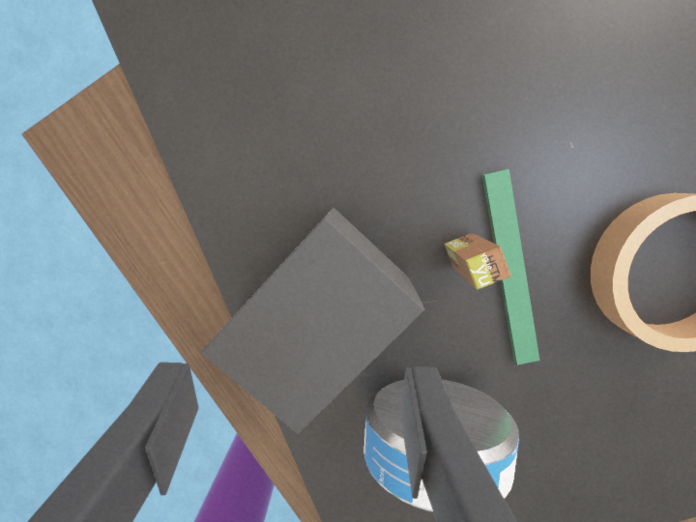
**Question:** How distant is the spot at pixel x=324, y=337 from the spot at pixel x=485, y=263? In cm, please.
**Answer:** 9 cm.

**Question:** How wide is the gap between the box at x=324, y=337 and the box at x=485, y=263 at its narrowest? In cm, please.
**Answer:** 3 cm.

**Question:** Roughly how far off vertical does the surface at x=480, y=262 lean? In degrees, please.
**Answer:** 89°.

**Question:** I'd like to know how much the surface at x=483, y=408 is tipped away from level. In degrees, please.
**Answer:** 90°.

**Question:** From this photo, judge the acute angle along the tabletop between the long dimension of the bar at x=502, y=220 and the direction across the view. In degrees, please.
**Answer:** 77°.

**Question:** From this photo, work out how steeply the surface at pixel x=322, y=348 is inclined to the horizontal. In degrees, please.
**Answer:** 0°.

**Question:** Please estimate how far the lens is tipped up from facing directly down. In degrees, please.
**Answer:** 11°.

